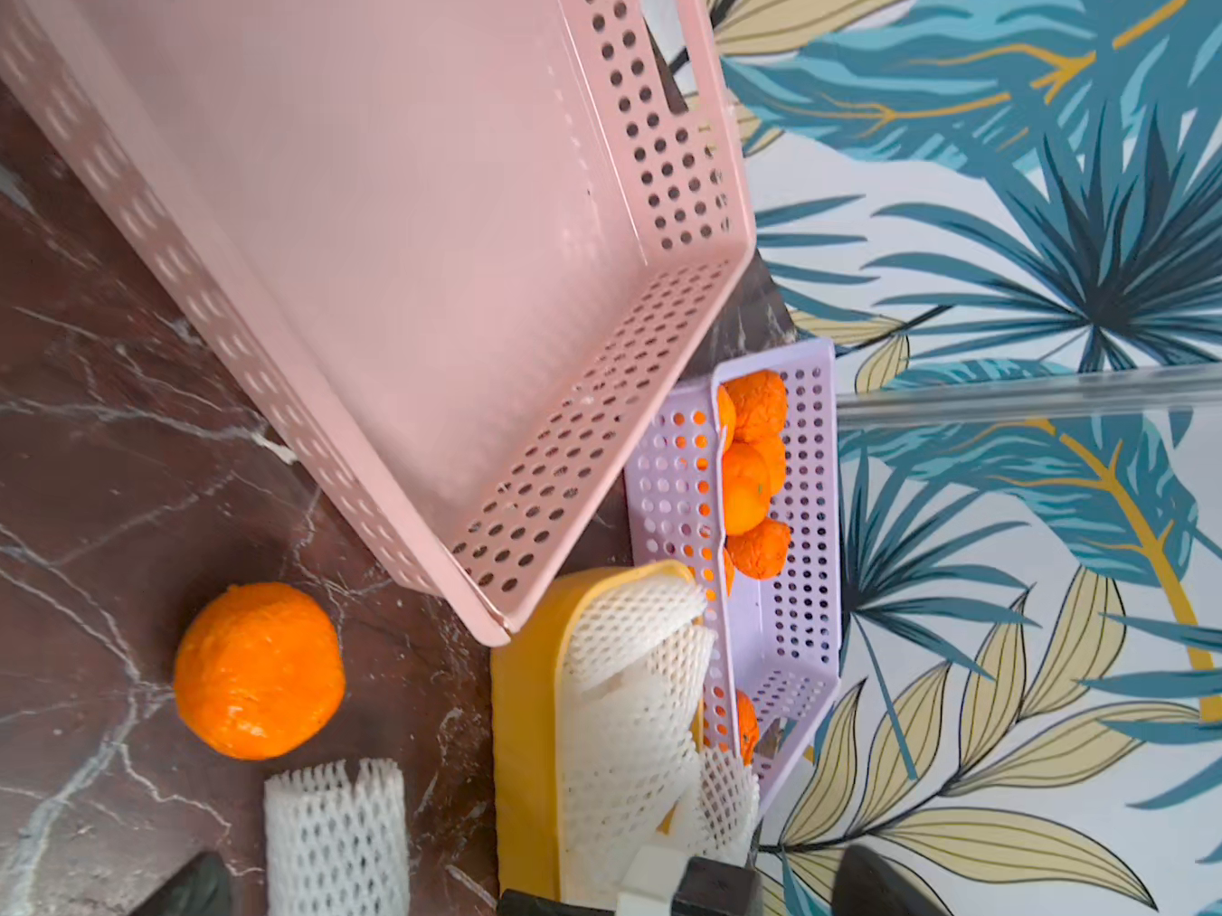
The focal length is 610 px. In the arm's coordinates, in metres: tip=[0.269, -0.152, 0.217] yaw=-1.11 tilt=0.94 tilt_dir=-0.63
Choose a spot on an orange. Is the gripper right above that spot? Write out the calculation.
Orange: at (258, 679)
Spot straight below the gripper: (105, 646)
Error right in the image ~ 0.034 m
Error up in the image ~ -0.012 m
Image right, in the arm's axes = (cos(yaw), sin(yaw)) = (cos(-1.11), sin(-1.11)) = (0.445, -0.896)
Image up, in the arm's axes = (-sin(yaw), cos(yaw)) = (0.896, 0.445)
Move = error right * image right + error up * image up = 0.034 * (0.445, -0.896) + (-0.012) * (0.896, 0.445) = (0.004, -0.036) m
New position = tip + move = (0.269, -0.152) + (0.004, -0.036) = (0.273, -0.188) m
Distance to move = sqrt(0.004**2 + (-0.036)**2) = 0.036 m
Lined up (within 0.02 m)? 0.036 >= 0.02, so no
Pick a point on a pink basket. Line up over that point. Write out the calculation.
Pink basket: at (415, 189)
Spot straight below the gripper: (105, 646)
Error right in the image ~ 0.141 m
Error up in the image ~ 0.192 m
Image right, in the arm's axes = (cos(yaw), sin(yaw)) = (cos(-1.11), sin(-1.11)) = (0.445, -0.896)
Image up, in the arm's axes = (-sin(yaw), cos(yaw)) = (0.896, 0.445)
Move = error right * image right + error up * image up = 0.141 * (0.445, -0.896) + 0.192 * (0.896, 0.445) = (0.235, -0.041) m
New position = tip + move = (0.269, -0.152) + (0.235, -0.041) = (0.504, -0.193) m
Distance to move = sqrt(0.235**2 + (-0.041)**2) = 0.239 m
Lined up before moving (within 0.02 m)? 0.239 >= 0.02, so no
